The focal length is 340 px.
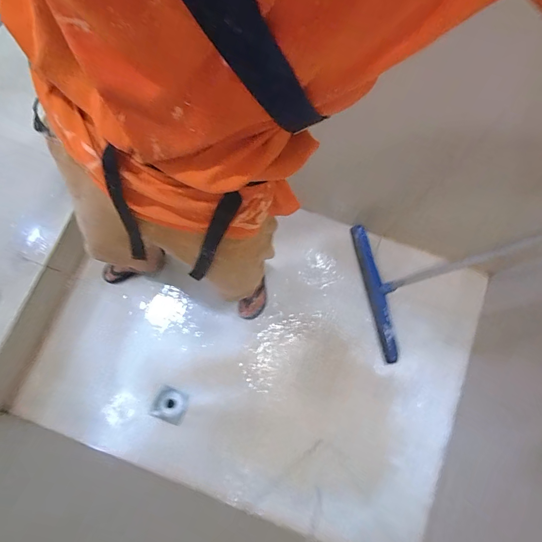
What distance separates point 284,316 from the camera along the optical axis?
130.8 centimetres

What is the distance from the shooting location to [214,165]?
0.349 m

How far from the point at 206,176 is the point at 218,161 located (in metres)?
0.021

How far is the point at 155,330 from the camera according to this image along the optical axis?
128.5 cm

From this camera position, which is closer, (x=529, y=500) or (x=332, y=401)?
(x=529, y=500)

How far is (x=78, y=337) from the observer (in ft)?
4.083

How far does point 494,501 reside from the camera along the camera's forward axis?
39.16 inches

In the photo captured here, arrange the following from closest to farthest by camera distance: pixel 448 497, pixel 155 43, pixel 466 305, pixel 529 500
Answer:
pixel 155 43, pixel 529 500, pixel 448 497, pixel 466 305

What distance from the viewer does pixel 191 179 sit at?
355 millimetres

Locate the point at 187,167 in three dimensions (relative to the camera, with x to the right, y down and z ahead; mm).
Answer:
(-85, -105, 346)

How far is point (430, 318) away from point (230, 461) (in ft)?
2.923

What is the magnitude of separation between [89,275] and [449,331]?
4.514ft

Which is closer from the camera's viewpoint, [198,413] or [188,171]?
[188,171]

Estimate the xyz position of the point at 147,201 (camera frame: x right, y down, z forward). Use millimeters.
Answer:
(-153, -86, 421)

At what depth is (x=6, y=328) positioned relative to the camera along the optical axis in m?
1.106

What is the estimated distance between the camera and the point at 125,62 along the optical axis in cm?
26.1

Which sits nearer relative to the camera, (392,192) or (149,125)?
(149,125)

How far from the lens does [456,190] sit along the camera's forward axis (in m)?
1.199

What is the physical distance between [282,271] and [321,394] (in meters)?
0.484

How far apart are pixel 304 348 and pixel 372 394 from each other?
0.300 m

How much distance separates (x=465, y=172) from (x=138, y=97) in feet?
3.937

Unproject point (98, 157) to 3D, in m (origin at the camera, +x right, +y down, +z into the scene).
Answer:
(-0.202, -0.132, 0.396)

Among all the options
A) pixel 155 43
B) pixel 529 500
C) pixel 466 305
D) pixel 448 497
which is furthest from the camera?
pixel 466 305
